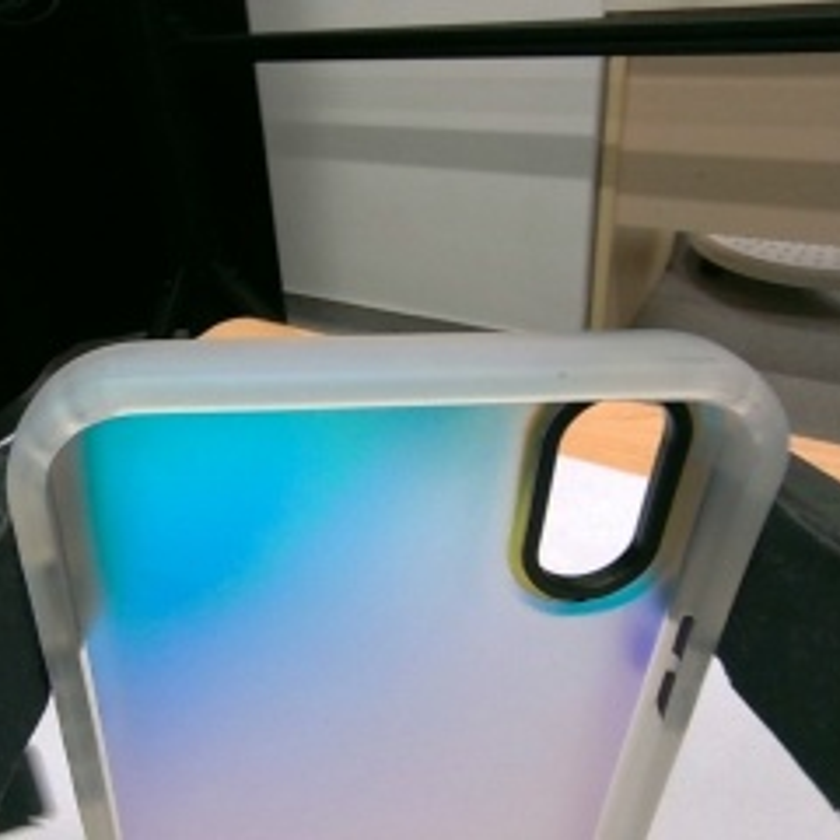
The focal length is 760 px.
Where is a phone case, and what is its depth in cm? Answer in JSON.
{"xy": [337, 677], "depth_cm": 8.6}
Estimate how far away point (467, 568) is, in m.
0.08
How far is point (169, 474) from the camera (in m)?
0.07
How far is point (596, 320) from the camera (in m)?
1.50
